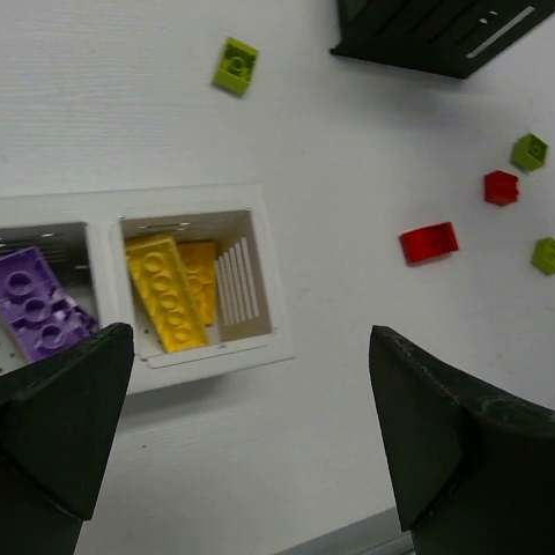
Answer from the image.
Judging by eye, the purple lego at column 17, row 282 is 0.237 m from the camera.
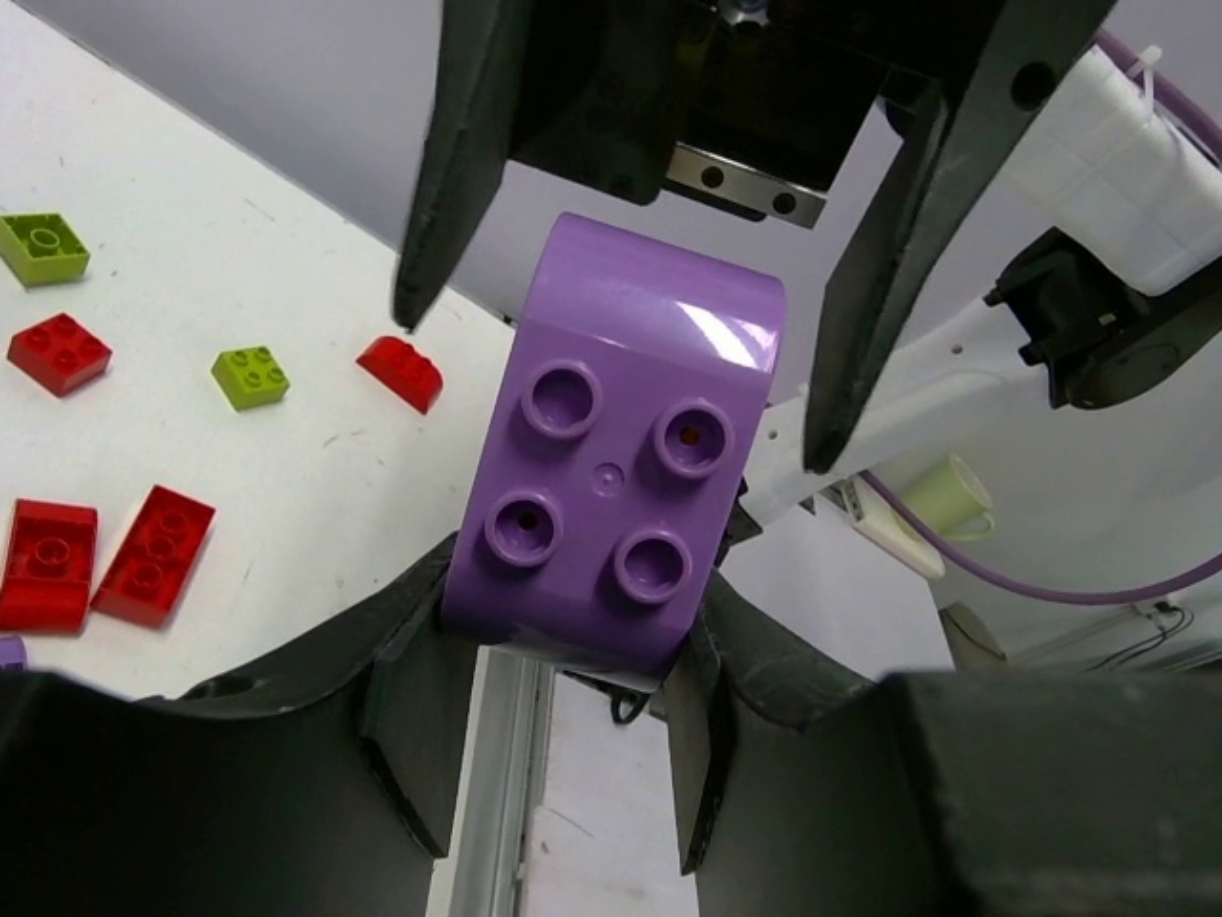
Judging by eye, the purple lego at column 642, row 362 is 0.091 m from the camera.
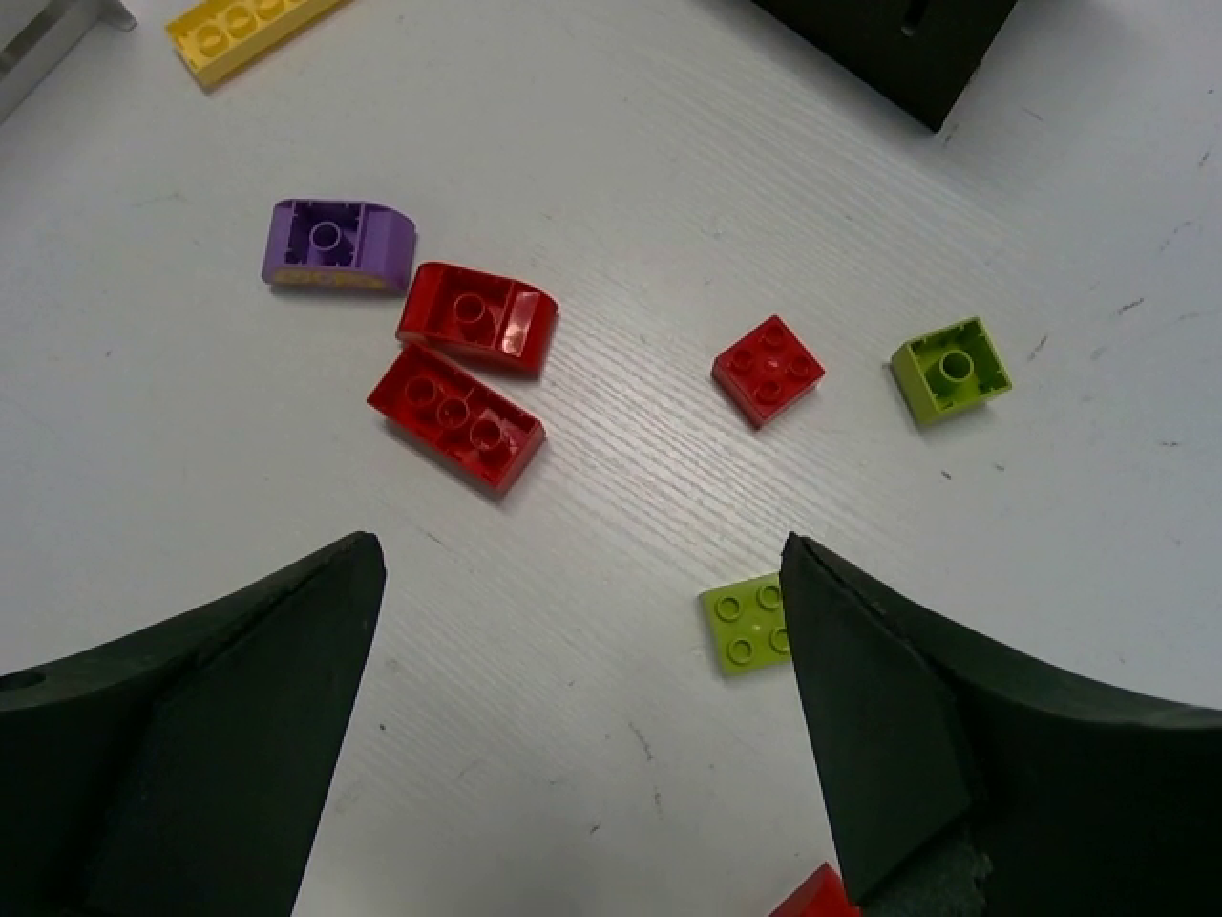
Judging by eye, the purple lego at column 325, row 243 is 0.322 m from the camera.
